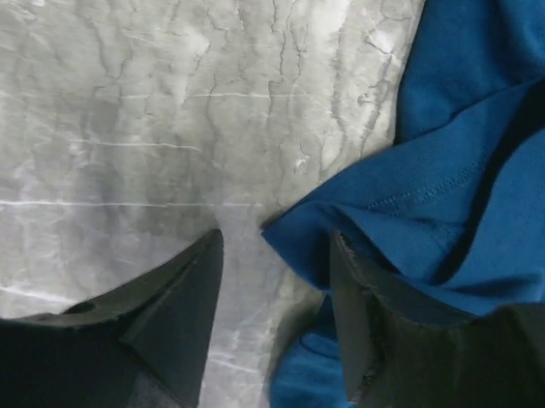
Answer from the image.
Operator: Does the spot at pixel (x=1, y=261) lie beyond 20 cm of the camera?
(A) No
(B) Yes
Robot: A
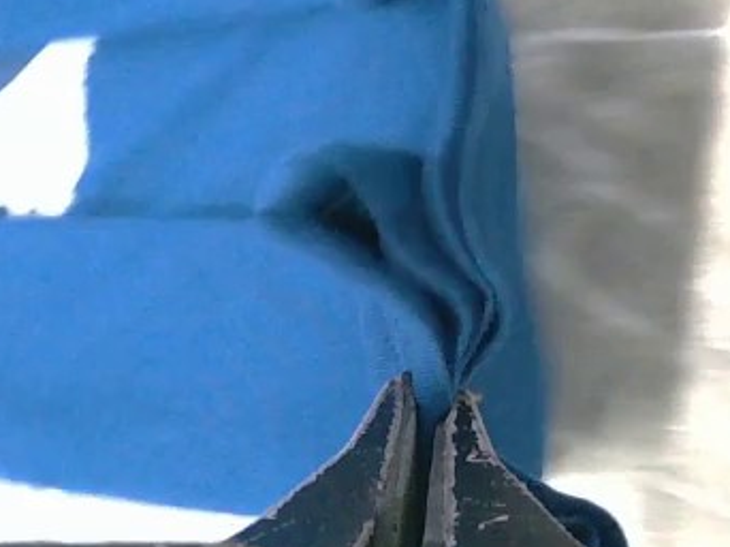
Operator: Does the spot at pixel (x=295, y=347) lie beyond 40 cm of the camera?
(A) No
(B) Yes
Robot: A
